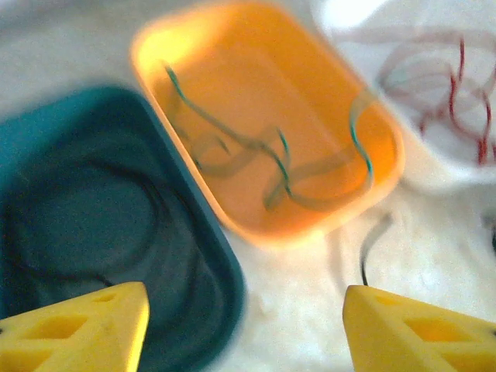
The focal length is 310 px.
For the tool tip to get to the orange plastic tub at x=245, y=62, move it 0.0 cm to the left, 4.9 cm up and 31.0 cm forward.
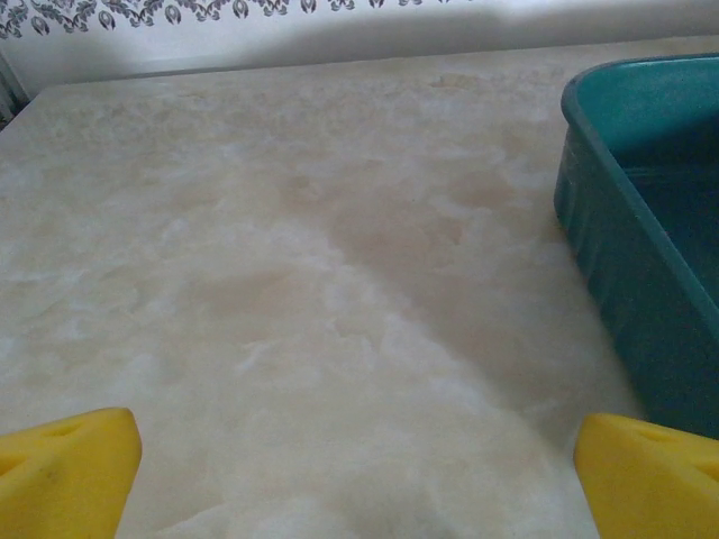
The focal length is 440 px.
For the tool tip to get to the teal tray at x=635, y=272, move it 9.2 cm to the right, 0.9 cm up and 6.2 cm forward.
